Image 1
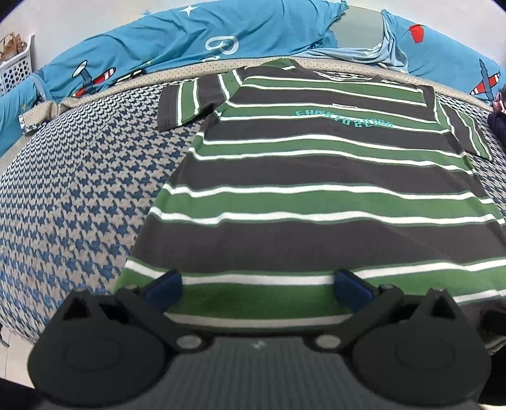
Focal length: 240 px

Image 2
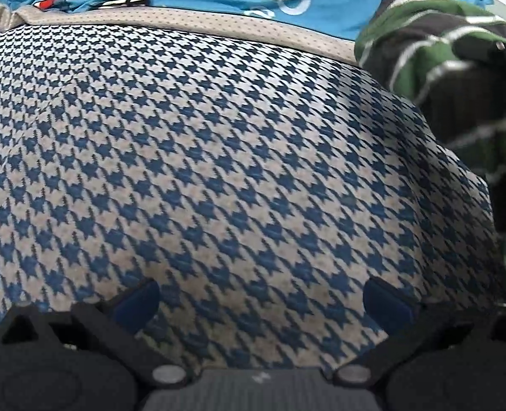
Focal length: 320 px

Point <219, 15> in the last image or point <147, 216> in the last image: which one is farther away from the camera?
point <219, 15> in the last image
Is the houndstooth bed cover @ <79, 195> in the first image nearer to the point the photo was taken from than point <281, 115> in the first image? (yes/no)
yes
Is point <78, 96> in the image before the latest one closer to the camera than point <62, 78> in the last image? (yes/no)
no
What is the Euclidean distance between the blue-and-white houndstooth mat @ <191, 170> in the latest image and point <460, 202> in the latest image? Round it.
around 24 cm
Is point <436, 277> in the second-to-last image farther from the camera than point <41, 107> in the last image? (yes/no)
no
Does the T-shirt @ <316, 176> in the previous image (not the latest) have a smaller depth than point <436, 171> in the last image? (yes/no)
yes
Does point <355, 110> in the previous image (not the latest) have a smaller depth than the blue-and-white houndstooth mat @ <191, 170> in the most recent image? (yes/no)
no
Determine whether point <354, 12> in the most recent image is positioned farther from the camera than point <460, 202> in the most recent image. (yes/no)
yes
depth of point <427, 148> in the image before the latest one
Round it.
around 24 cm
